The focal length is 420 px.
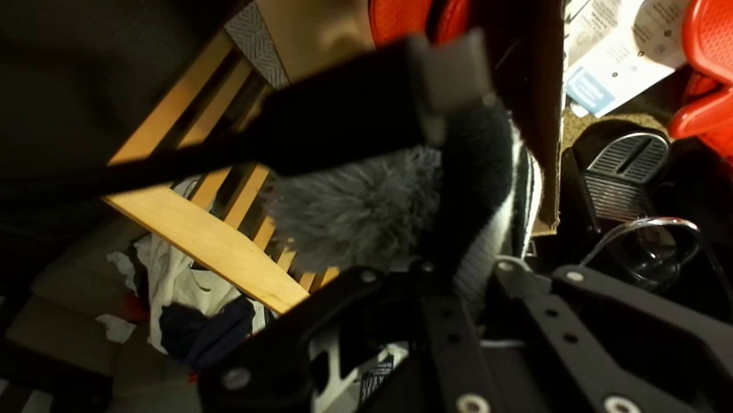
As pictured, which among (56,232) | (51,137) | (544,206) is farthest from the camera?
(56,232)

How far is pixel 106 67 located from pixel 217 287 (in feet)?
2.396

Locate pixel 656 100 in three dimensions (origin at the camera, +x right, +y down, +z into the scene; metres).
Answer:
(0.382, -0.142, 0.559)

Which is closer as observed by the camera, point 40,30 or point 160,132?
point 160,132

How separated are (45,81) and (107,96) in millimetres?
162

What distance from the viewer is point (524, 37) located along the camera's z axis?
1.475 ft

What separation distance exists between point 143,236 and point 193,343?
577 mm

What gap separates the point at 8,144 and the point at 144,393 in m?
1.392

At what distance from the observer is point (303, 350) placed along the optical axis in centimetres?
9.3

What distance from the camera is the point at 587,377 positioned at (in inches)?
3.00

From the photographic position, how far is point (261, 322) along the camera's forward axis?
1.323 metres

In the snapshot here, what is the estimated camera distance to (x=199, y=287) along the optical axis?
1274mm

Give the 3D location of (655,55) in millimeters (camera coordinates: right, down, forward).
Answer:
(319, -169, 468)

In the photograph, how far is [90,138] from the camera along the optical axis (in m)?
1.437

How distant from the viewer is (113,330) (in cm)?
229.0

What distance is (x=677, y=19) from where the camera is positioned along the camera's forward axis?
436 millimetres

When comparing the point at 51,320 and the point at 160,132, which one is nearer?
the point at 160,132

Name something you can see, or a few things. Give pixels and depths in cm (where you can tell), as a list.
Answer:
- sock [366,214]
- slatted wooden seat [212,241]: 67.9 cm
- blurred cable plug [355,109]
